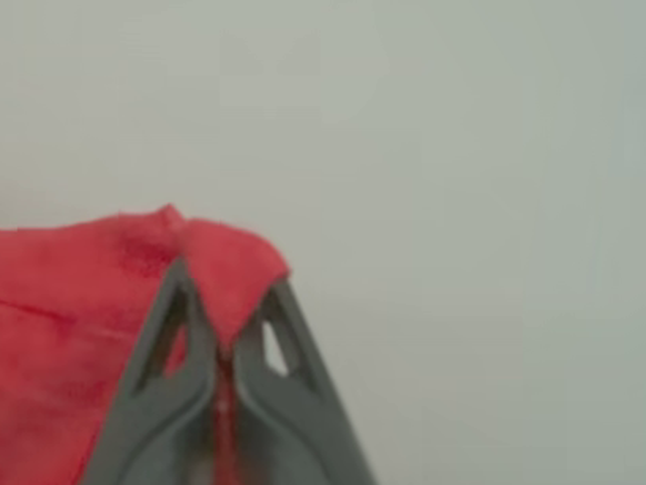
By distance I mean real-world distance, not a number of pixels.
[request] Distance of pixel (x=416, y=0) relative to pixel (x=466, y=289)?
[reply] Measured point to point, pixel (x=466, y=289) and pixel (x=416, y=0) are 12.5 cm apart.
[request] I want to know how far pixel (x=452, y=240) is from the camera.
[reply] Relative to the camera, pixel (x=452, y=240) sits at a depth of 33.6 cm.
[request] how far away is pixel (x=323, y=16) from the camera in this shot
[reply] The distance between the camera and pixel (x=323, y=16) comes out to 34.0 cm.
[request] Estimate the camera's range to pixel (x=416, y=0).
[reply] From the lens, pixel (x=416, y=0) is about 33.7 cm away.
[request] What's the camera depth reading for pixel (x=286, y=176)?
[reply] Judging by eye, pixel (x=286, y=176) is 31.1 cm from the camera.
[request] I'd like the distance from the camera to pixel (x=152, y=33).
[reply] The distance between the lens and pixel (x=152, y=33) is 33.3 cm.
